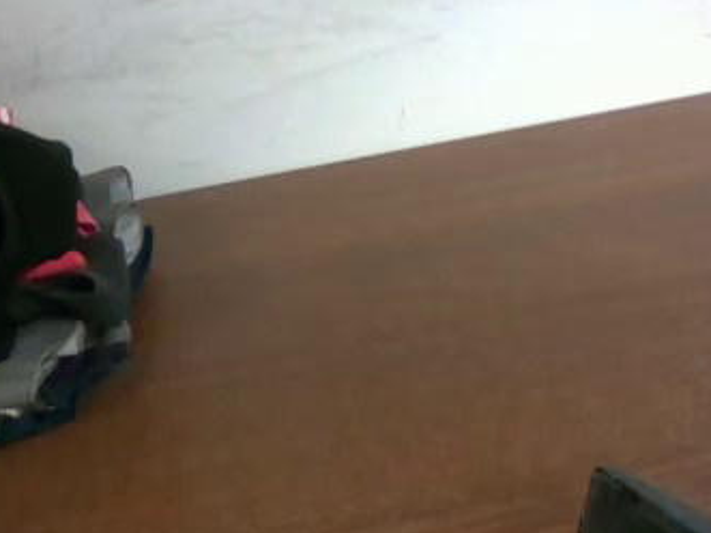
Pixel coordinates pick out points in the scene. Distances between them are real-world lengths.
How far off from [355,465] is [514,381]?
9.4 centimetres

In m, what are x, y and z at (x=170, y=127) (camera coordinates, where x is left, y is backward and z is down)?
(0.159, -0.583, -0.119)

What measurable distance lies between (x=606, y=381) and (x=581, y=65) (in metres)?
0.36

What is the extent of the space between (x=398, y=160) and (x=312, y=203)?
0.10 meters

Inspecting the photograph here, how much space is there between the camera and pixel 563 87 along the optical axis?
633 mm

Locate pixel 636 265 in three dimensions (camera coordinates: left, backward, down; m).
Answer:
(-0.164, -0.442, -0.001)

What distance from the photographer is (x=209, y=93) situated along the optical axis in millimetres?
574

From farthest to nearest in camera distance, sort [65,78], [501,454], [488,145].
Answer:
[488,145] → [65,78] → [501,454]

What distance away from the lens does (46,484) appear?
0.32 metres

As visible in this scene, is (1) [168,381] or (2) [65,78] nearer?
(1) [168,381]

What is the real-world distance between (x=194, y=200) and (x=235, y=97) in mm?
94

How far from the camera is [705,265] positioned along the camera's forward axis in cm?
43.6

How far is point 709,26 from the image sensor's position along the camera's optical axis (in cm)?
63.2

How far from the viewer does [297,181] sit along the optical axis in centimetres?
59.5

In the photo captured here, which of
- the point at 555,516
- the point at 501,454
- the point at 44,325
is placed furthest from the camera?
the point at 44,325

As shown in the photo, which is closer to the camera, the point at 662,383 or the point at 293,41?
the point at 662,383

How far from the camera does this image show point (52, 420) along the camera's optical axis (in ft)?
1.16

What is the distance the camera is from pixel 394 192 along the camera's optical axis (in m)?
0.56

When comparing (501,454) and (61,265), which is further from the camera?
(61,265)

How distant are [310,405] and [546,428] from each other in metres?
0.11

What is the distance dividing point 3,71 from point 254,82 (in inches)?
8.13

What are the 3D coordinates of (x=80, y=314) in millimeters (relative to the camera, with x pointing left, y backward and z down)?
(148, -359, 26)

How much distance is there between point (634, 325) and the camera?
1.290 feet
